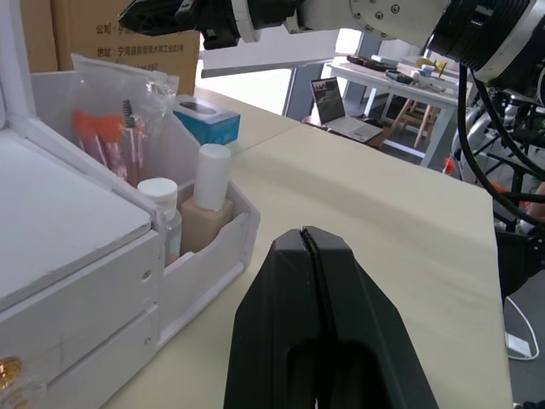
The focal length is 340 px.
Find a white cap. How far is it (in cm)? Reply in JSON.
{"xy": [215, 157], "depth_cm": 23.8}
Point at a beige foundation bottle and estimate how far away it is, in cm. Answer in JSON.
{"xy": [207, 212], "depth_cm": 25.5}
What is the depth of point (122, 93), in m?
0.29
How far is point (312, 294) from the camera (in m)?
0.07
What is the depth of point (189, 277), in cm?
23.7
